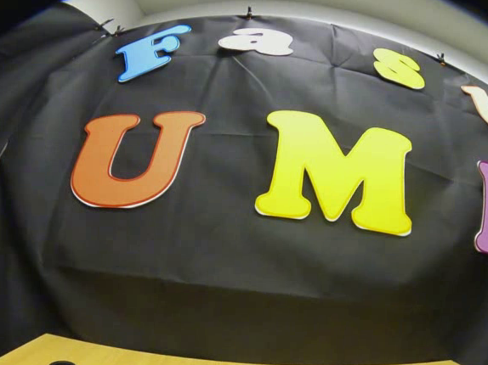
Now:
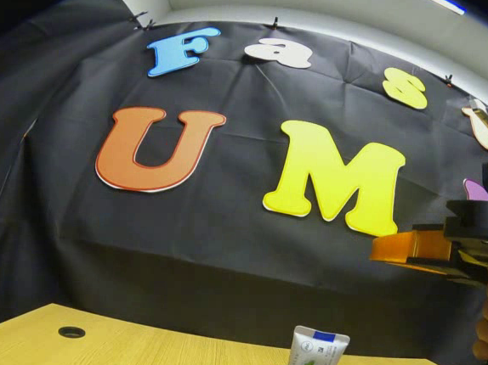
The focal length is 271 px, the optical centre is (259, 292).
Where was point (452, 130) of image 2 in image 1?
[455, 109]
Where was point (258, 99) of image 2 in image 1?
[239, 92]
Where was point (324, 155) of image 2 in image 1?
[319, 146]
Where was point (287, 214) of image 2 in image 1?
[284, 217]
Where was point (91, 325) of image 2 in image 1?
[83, 358]
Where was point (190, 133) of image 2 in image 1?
[167, 137]
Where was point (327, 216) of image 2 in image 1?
[330, 216]
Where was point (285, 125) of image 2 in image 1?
[271, 117]
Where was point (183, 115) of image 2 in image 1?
[158, 118]
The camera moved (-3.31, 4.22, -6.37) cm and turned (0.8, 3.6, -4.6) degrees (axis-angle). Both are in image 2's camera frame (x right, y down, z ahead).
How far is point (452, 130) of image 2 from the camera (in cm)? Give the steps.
In image 1: (455, 109)
Lens distortion: too large to triangulate
Estimated depth ≈ 60.7 cm
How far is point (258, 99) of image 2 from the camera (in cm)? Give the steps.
In image 1: (239, 92)
Lens distortion: too large to triangulate
Estimated depth ≈ 54.2 cm
